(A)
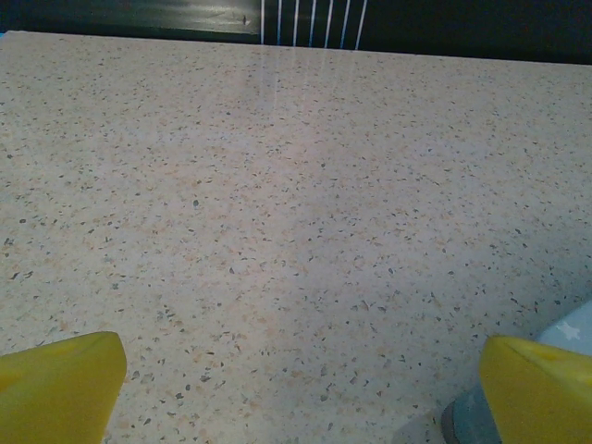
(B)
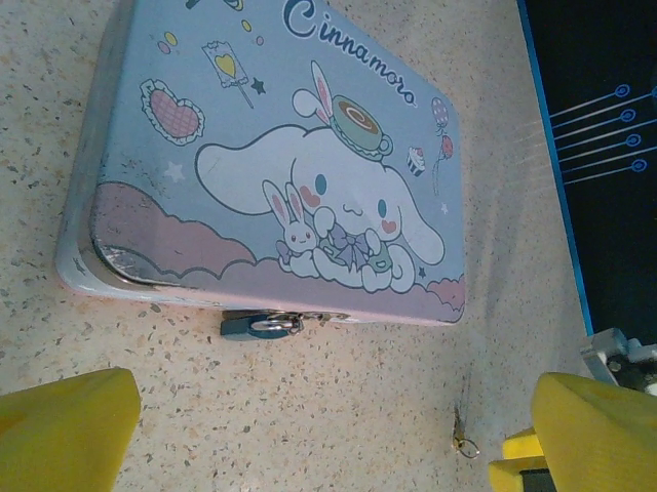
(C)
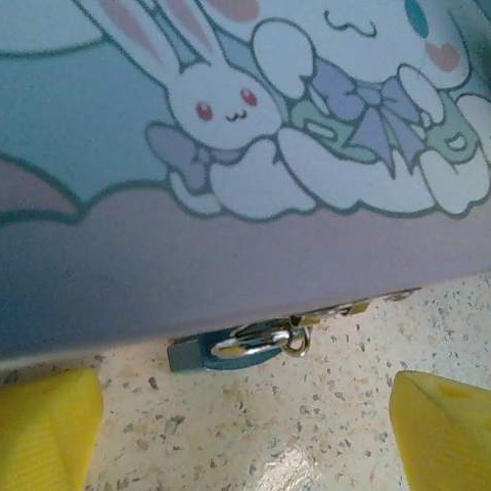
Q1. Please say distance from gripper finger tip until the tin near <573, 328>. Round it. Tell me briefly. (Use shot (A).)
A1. 8 centimeters, roughly.

